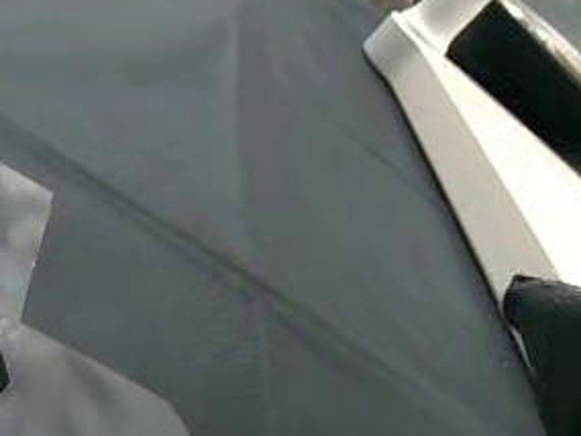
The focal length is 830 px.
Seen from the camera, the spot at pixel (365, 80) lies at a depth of 55.8 cm.
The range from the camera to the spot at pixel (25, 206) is 19.7 cm.
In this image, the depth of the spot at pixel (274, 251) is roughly 27.7 cm.
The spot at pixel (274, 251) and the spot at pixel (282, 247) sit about 0.9 cm from each other.
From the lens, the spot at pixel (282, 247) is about 28.5 cm away.
